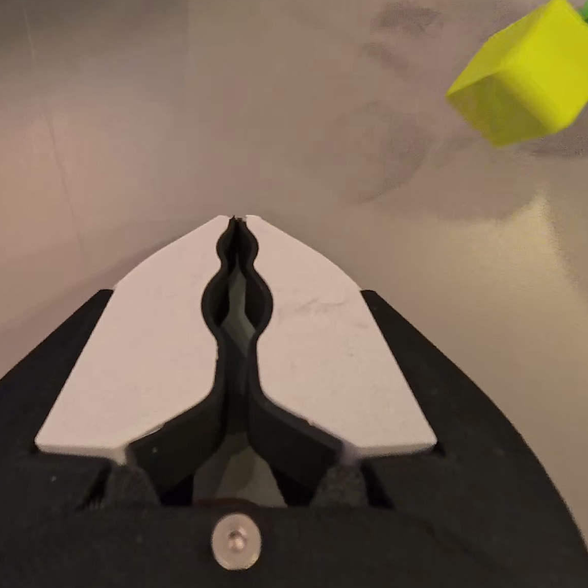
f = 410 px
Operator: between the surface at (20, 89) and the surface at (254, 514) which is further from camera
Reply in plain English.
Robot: The more distant is the surface at (20, 89).
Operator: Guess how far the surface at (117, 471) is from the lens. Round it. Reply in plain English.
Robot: It's 0.06 m away.
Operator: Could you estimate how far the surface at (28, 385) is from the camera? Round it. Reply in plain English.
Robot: Depth: 0.07 m.
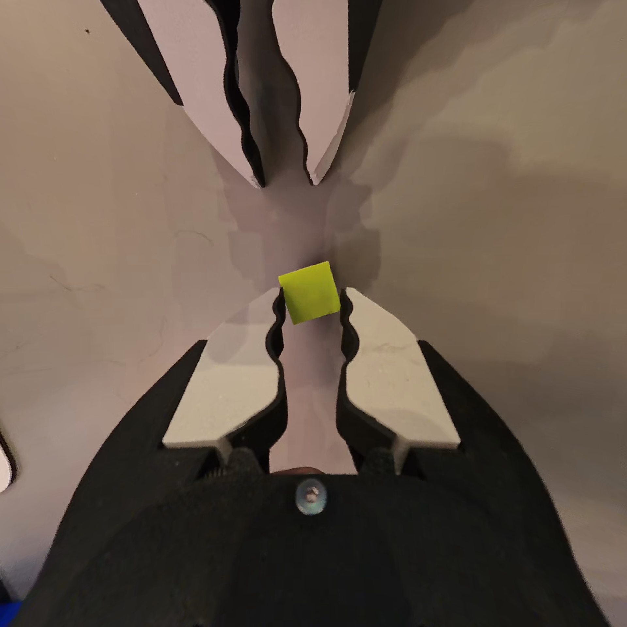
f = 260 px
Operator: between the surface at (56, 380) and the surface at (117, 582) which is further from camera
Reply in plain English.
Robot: The more distant is the surface at (56, 380).
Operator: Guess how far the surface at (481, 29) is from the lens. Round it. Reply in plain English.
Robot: It's 0.15 m away.
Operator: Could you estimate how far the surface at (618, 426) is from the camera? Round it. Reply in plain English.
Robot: Depth: 0.19 m.
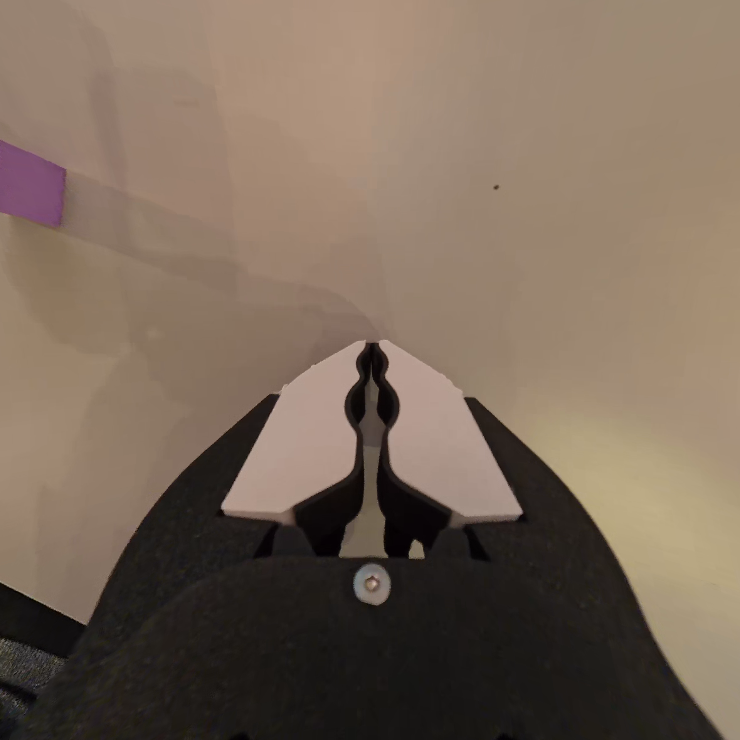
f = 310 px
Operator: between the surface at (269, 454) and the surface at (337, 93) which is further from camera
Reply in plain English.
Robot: The more distant is the surface at (337, 93).
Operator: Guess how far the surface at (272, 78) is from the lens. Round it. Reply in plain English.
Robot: It's 0.13 m away.
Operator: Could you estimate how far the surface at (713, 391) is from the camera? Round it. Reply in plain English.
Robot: Depth: 0.14 m.
